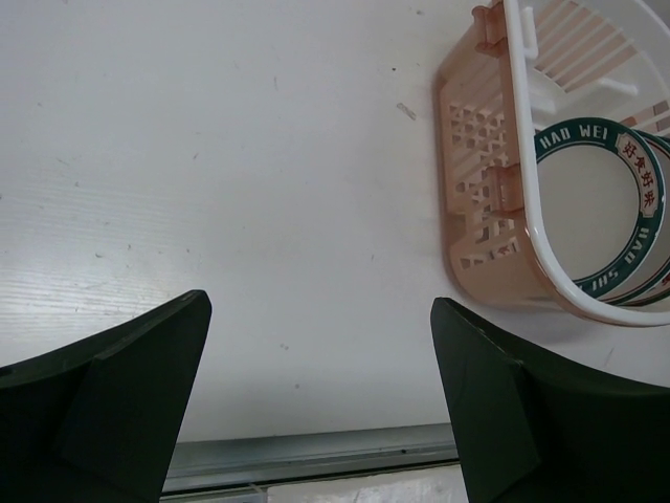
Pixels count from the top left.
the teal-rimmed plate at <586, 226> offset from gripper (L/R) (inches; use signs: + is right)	10.2
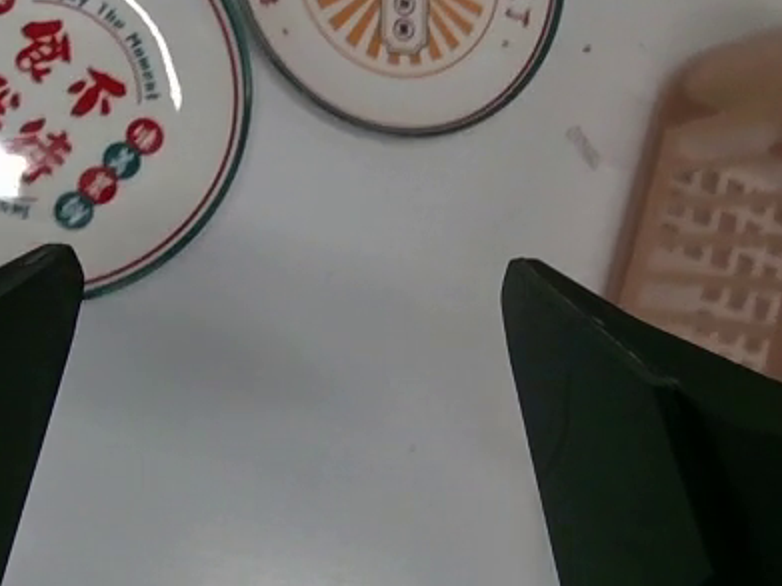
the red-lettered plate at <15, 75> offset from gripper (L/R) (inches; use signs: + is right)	-5.4
